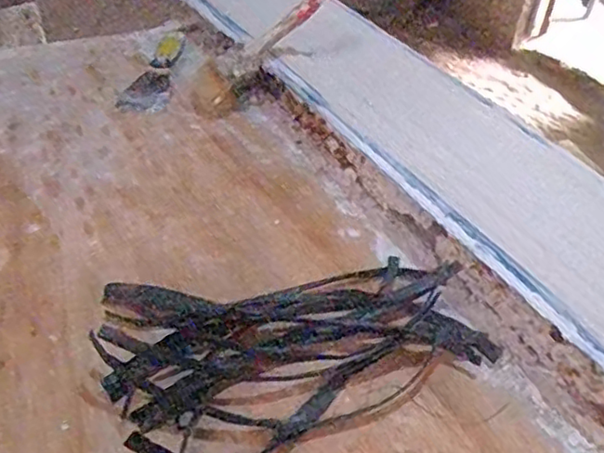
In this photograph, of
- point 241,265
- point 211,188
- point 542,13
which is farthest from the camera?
point 542,13

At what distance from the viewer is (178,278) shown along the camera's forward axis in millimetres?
554

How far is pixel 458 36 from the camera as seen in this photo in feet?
9.098

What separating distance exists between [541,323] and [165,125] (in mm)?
453

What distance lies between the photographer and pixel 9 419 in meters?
0.438

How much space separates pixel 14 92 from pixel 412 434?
1.957 feet

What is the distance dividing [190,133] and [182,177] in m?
0.084

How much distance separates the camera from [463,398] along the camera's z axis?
0.492 m

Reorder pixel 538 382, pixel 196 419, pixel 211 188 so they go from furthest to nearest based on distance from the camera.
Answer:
pixel 211 188
pixel 538 382
pixel 196 419

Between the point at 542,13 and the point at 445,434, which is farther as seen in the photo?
the point at 542,13

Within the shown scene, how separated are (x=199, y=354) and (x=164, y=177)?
0.234 meters

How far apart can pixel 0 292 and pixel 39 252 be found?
0.052 meters

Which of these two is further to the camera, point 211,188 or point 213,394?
point 211,188

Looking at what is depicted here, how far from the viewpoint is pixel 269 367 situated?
19.33 inches

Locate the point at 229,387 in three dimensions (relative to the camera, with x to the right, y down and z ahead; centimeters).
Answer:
(-5.4, 11.8, 47.4)

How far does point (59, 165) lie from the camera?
2.148 ft

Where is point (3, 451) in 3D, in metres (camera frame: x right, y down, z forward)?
(-0.197, 0.148, 0.422)

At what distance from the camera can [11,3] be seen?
2221mm

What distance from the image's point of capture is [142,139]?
0.702m

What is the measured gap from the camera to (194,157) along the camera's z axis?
68.9 centimetres

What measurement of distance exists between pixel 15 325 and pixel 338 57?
47.1 centimetres

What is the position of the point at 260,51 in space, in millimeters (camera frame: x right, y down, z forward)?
(-50, -211, 752)

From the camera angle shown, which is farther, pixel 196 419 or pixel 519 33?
pixel 519 33
